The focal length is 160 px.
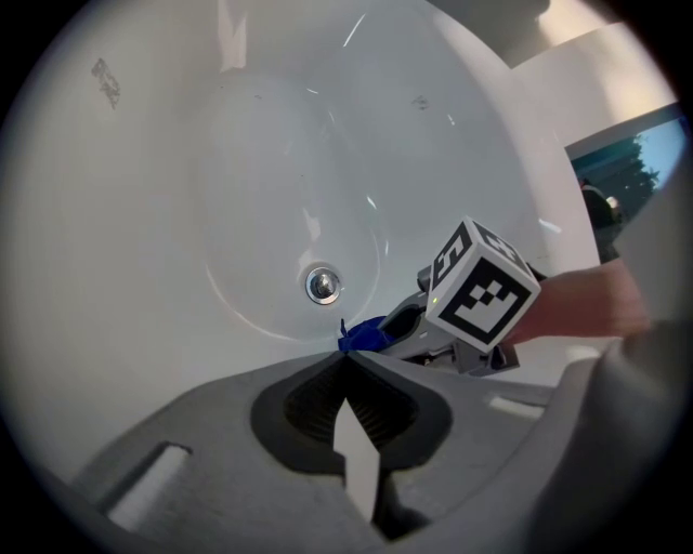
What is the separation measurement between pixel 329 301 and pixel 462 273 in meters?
0.24

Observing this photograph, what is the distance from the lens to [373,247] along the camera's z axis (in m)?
0.33

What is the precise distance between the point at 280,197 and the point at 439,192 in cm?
30.4

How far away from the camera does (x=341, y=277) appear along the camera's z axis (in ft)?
1.02

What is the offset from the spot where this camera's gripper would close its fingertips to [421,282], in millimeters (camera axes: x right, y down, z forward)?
(69, -44, 49)

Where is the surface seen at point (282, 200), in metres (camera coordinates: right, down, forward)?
(-0.119, -0.136, 0.277)

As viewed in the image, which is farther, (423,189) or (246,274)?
(423,189)

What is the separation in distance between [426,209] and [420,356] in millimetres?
276

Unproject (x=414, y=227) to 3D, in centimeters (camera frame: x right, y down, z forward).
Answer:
(13.8, -9.4, 31.2)

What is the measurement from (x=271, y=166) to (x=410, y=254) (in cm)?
33.3

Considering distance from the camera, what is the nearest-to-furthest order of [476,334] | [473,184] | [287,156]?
[476,334] → [473,184] → [287,156]

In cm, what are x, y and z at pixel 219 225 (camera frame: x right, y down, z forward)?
(-21.0, -8.0, 22.4)

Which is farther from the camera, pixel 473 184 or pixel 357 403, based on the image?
pixel 473 184

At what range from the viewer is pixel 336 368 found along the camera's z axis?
0.09 metres

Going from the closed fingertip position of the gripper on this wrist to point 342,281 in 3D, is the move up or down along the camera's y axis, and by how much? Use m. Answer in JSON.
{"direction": "up", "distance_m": 0.038}

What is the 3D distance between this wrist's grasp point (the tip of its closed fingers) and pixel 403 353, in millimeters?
67

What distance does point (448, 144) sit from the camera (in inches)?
9.39

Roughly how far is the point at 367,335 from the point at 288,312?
0.14m

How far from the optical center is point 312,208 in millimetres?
299

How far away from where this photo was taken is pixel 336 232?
31.3cm

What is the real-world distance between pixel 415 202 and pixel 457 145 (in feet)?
0.48

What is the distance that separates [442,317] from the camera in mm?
95

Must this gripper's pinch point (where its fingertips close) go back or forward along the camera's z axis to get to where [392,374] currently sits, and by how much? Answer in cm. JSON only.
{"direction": "back", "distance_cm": 3.9}

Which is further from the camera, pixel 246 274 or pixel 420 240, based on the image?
pixel 420 240

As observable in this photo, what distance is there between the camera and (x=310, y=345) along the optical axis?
25.9 centimetres

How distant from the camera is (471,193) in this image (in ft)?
0.79

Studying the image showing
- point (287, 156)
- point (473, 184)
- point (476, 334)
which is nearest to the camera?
point (476, 334)
